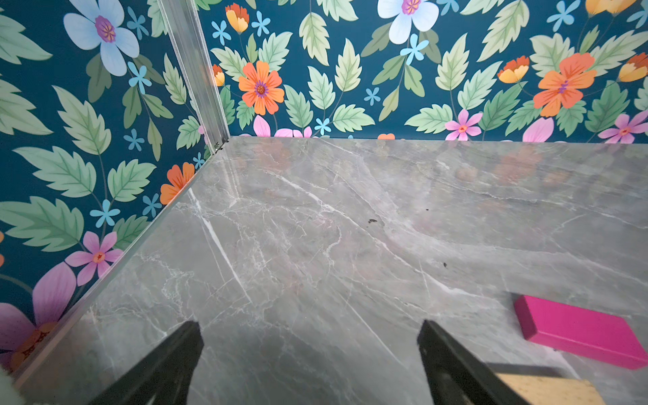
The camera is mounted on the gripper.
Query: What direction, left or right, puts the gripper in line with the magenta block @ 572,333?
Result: right
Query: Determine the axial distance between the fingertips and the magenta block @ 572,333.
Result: approx. 3.9 cm
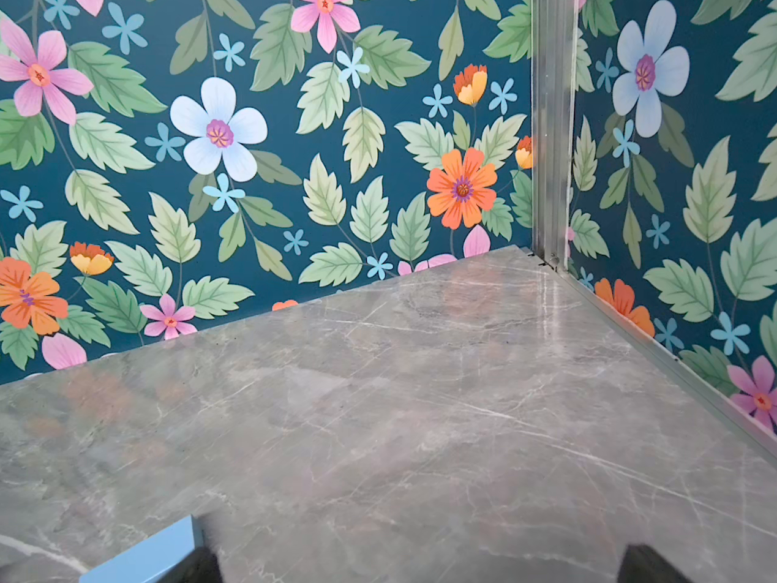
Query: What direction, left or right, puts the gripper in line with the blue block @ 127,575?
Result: left
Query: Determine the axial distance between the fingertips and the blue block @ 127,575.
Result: approx. 8.6 cm
